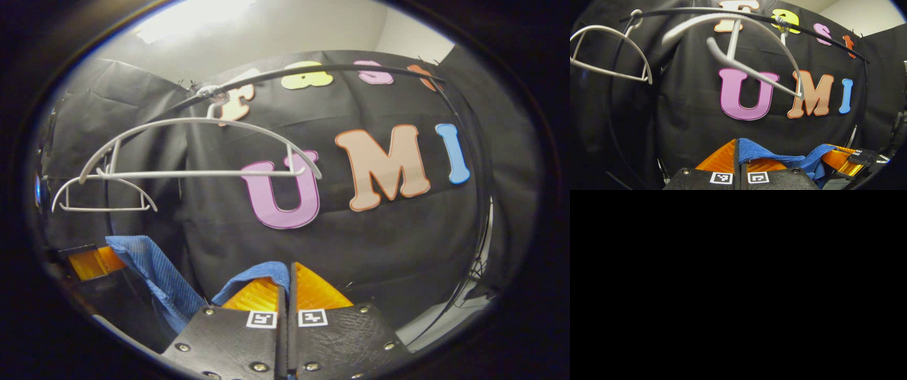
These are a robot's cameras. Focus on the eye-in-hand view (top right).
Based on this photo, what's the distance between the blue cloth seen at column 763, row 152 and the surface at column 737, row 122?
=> Approx. 49 cm.
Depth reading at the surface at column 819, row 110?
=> Approx. 60 cm.
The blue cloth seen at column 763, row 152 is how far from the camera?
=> Approx. 11 cm.
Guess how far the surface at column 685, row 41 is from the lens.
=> Approx. 58 cm.
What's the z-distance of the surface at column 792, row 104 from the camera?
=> Approx. 60 cm.
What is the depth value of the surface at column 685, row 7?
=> Approx. 54 cm.
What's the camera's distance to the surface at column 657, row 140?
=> Approx. 53 cm.
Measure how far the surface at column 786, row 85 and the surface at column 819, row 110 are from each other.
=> Approx. 27 cm.
